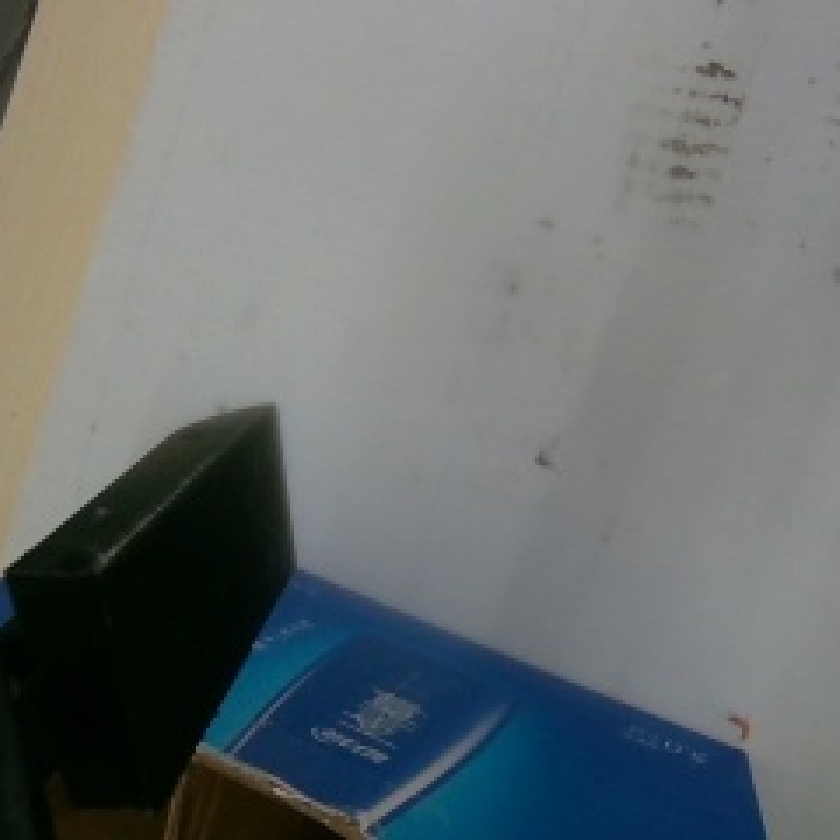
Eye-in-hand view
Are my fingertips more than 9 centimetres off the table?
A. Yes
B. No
A. Yes
